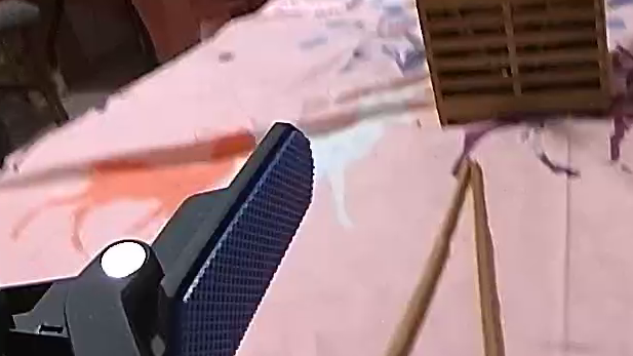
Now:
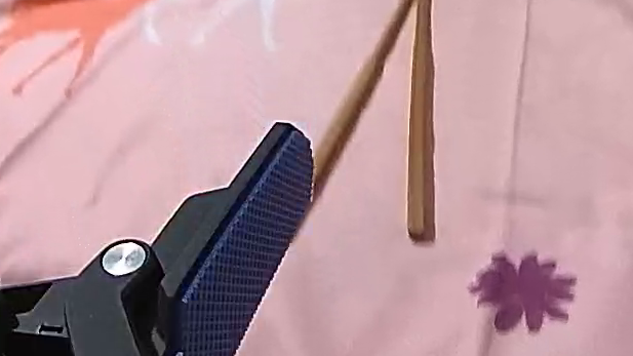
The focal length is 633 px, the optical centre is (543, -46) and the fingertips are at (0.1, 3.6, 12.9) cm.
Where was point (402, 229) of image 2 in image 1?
out of view
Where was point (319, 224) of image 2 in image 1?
out of view
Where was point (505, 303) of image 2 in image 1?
out of view
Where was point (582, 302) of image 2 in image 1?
out of view
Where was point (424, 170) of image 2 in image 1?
[494, 330]
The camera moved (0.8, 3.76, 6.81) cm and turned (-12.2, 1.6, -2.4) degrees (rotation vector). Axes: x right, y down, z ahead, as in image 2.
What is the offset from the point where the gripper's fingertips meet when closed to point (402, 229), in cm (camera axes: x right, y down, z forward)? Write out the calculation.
Same point in image 1: out of view, so can't triangulate
Estimated depth ≈ 20.6 cm
Right of the camera ≈ -5.0 cm
Down from the camera ≈ 9.8 cm
From the fingertips = (right, down, depth) - fingertips = (-5.0, 9.8, 20.6) - (0.1, 3.6, 12.9) = (-5.1, 6.2, 7.7) cm
Would closing now pinch that exact spot? no
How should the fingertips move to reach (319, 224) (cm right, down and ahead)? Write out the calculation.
Same point in image 1: out of view, so can't triangulate
Estimated depth ≈ 20.8 cm
Right of the camera ≈ -8.3 cm
Down from the camera ≈ 10.0 cm
From the fingertips = (right, down, depth) - fingertips = (-8.3, 10.0, 20.8) - (0.1, 3.6, 12.9) = (-8.4, 6.4, 7.9) cm
Would closing now pinch that exact spot? no
